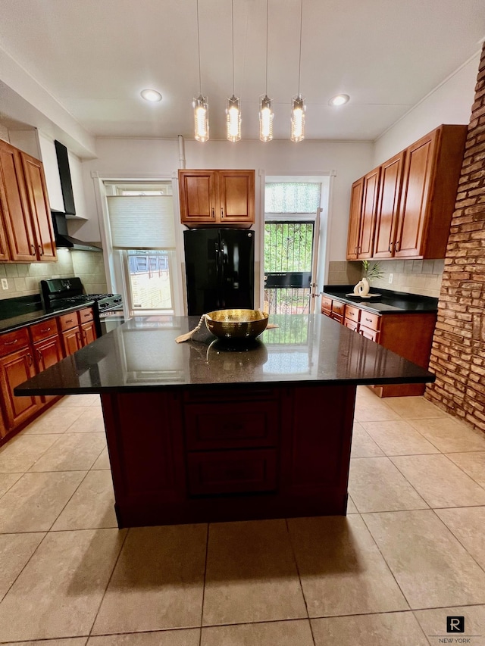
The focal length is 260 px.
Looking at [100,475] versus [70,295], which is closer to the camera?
[100,475]

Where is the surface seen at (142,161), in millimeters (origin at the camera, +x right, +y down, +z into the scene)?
(-1368, -2215, 3561)

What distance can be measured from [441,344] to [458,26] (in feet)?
8.11

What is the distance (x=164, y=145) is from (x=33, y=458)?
3.81m

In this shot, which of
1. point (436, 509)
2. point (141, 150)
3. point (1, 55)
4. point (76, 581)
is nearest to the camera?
point (76, 581)

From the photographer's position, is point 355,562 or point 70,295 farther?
point 70,295

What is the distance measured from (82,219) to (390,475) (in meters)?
4.50

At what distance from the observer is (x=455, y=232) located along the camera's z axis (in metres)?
2.32

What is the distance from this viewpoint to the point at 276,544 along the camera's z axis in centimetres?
131

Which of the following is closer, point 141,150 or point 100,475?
point 100,475

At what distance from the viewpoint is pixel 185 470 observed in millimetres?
1325

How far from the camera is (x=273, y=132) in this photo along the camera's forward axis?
3412 millimetres

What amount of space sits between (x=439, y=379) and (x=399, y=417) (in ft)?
1.88

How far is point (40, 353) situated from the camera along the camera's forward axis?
8.00ft

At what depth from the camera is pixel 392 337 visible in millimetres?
2607

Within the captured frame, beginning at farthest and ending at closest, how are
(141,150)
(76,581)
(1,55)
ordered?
(141,150)
(1,55)
(76,581)

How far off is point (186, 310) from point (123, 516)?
9.31 feet

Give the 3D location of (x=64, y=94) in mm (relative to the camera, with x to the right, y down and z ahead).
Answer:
(-1771, -2281, 2586)

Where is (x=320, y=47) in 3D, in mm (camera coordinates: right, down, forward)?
(615, -2185, 2055)

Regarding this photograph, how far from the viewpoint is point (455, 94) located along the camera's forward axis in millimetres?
2369

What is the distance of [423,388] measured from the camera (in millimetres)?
2781

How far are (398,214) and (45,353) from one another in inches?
150

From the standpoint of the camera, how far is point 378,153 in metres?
3.57
